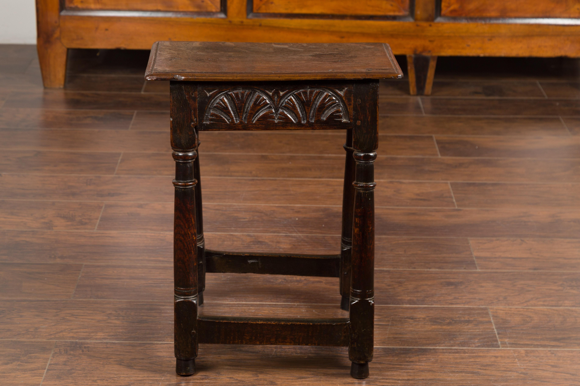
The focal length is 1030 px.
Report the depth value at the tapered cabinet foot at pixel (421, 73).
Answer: approximately 3108 millimeters
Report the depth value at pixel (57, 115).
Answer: approximately 2894 millimeters
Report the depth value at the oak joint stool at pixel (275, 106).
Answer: approximately 1647 millimeters
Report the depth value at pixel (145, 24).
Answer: approximately 3033 millimeters
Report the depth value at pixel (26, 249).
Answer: approximately 2175 millimeters
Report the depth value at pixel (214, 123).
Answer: approximately 1648 millimeters
